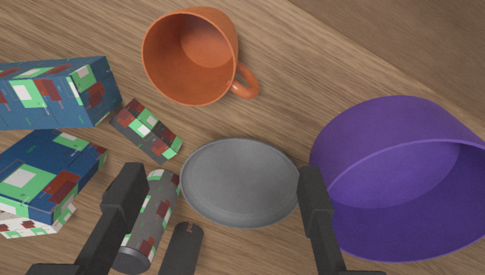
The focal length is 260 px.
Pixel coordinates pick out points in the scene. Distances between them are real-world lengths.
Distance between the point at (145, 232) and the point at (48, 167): 5.7 in
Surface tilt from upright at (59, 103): 90 deg
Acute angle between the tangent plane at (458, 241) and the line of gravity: 0 deg
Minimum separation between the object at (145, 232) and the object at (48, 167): 2.6 in
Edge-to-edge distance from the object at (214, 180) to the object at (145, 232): 0.2 in
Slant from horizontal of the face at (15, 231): 0 deg
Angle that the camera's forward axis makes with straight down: 34 deg
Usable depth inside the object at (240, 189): 0.7 in
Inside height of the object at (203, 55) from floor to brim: 3.1 in
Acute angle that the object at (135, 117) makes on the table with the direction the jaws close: 49 deg
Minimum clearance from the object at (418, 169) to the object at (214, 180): 0.5 in
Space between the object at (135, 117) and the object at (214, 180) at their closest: 0.6 in
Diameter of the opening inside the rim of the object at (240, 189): 6.6 in
